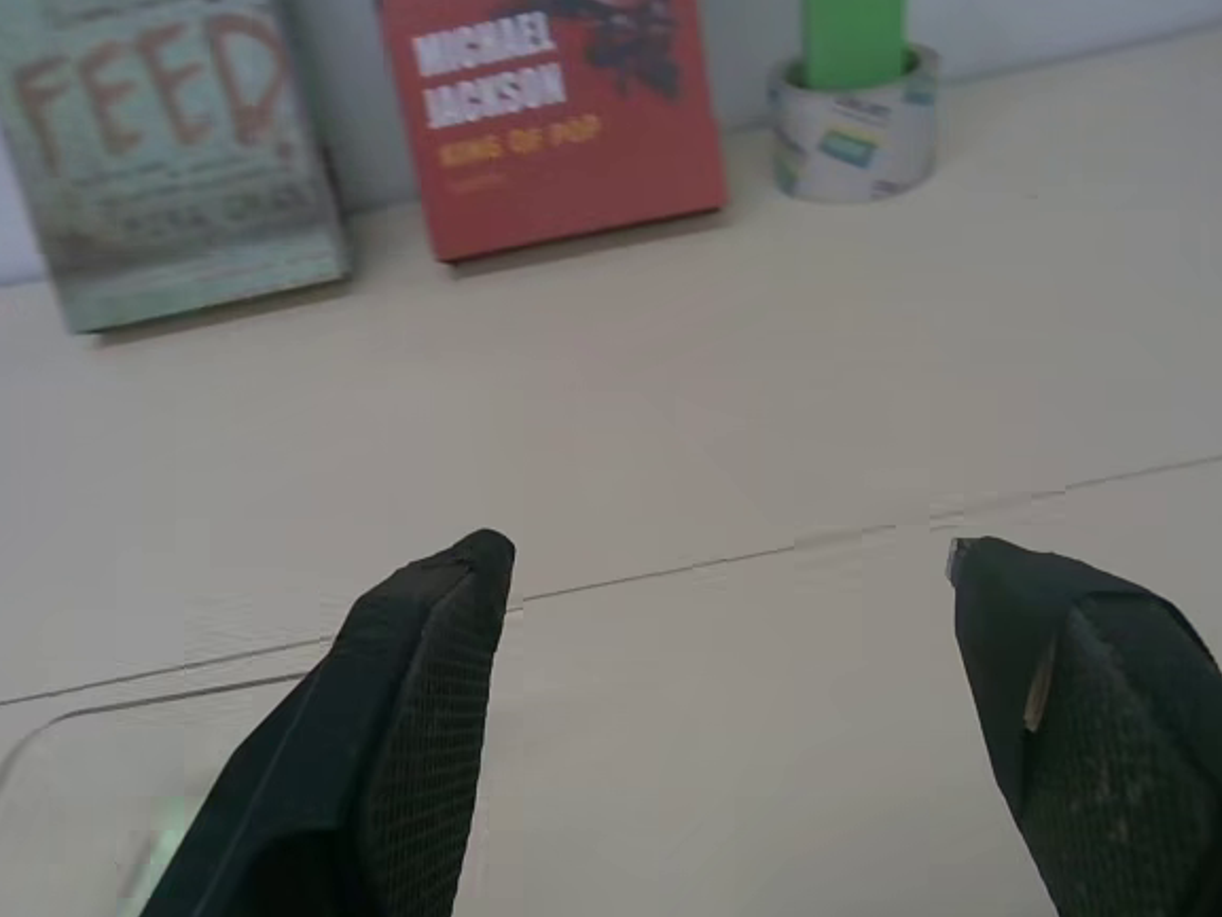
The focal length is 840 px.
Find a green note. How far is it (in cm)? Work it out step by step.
Pixel: (854, 20)
Edges: (805, 37), (905, 37)
Size in pixels = 905 - 805 = 100 px
Physical size: about 5.0 cm
Distance from the camera = focal length * physical size / size in pixels = 840 * 5.0 / 100 = 42.0 cm
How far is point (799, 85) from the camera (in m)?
0.460
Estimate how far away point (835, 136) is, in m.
0.437
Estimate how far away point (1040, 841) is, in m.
0.082
